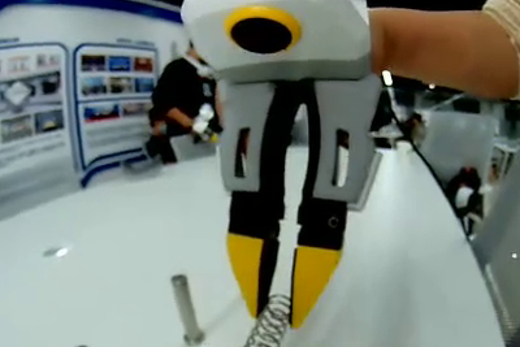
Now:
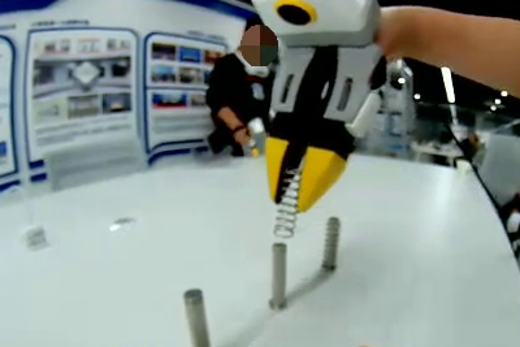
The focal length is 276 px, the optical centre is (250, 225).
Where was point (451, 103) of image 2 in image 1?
[389, 85]
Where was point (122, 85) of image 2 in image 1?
[54, 102]
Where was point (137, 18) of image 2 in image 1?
[65, 31]
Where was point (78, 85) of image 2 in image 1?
[10, 106]
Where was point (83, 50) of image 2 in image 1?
[14, 69]
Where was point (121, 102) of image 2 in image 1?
[53, 119]
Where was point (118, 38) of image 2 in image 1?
[48, 53]
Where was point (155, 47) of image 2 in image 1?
[84, 59]
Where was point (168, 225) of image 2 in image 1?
[93, 252]
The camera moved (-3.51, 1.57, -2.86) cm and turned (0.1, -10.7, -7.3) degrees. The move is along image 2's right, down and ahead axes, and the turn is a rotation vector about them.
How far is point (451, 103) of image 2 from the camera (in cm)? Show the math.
In image 1: (389, 85)
Lens distortion: too large to triangulate
Depth ≈ 321.8 cm
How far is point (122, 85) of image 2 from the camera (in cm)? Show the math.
In image 1: (54, 102)
Lens distortion: too large to triangulate
Depth ≈ 182.9 cm
